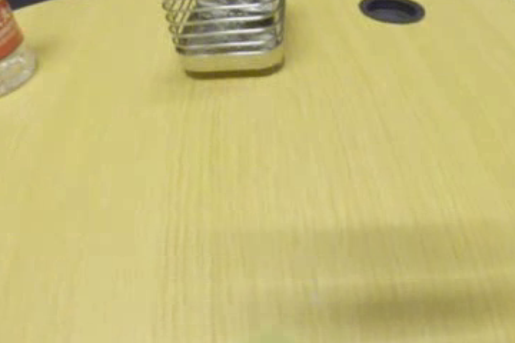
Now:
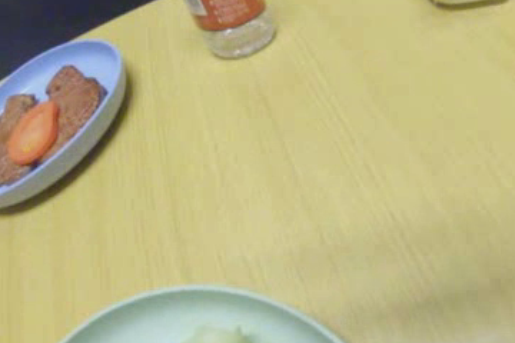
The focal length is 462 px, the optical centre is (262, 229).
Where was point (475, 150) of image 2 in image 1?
[41, 257]
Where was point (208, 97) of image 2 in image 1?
out of view
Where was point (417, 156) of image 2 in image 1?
out of view
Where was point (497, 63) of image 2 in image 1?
[165, 154]
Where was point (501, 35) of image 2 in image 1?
[212, 117]
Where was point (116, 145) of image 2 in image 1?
out of view
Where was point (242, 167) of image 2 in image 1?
out of view
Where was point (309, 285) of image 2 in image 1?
out of view
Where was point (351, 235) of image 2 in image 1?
out of view
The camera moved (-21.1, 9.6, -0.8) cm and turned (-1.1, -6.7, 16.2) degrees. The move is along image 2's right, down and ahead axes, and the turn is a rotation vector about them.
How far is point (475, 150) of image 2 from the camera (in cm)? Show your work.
Same point in image 1: (41, 257)
Lens distortion: too large to triangulate
Estimated depth: about 25.1 cm
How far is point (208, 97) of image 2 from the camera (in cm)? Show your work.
Same point in image 1: out of view, so can't triangulate
Estimated depth: about 35.1 cm
